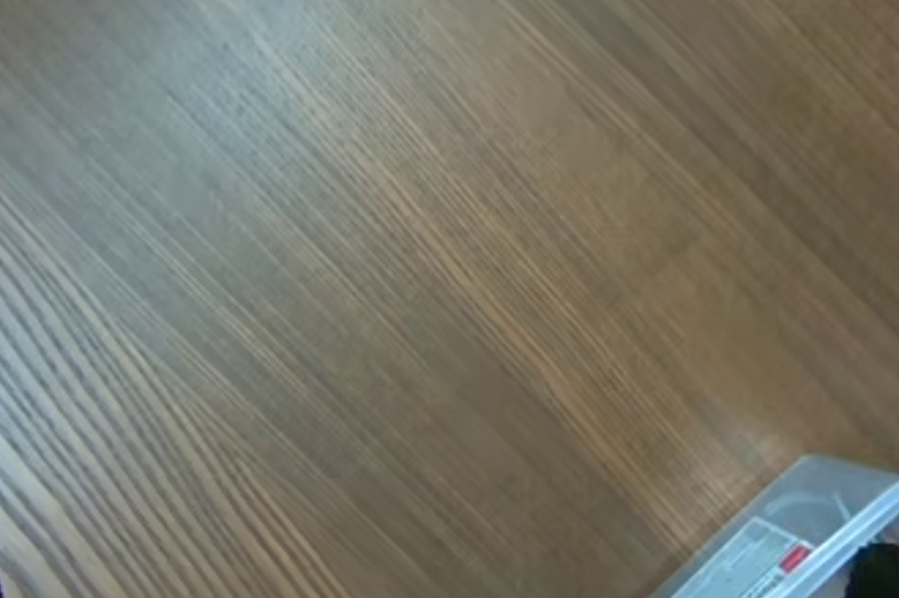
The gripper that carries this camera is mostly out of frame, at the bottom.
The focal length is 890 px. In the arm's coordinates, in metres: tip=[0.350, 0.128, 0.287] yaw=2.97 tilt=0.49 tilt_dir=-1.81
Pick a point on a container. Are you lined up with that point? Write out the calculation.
Container: pixel (761, 593)
Going straight down, the gripper lands at: (407, 368)
Offset right in the picture ≈ 0.125 m
Offset up in the picture ≈ -0.074 m
Picture right, in the arm's axes = (cos(yaw), sin(yaw)) = (cos(2.97), sin(2.97)) = (-0.985, 0.171)
Picture up, in the arm's axes = (-sin(yaw), cos(yaw)) = (-0.171, -0.985)
Move = offset right · picture right + offset up · picture up = 0.125 · (-0.985, 0.171) + (-0.074) · (-0.171, -0.985) = (-0.110, 0.094) m
New position = tip + move = (0.350, 0.128) + (-0.110, 0.094) = (0.240, 0.222) m
Distance to move = √((-0.110)² + 0.094²) = 0.145 m
Lined up (within 0.02 m)? 0.145 ≥ 0.02, so no
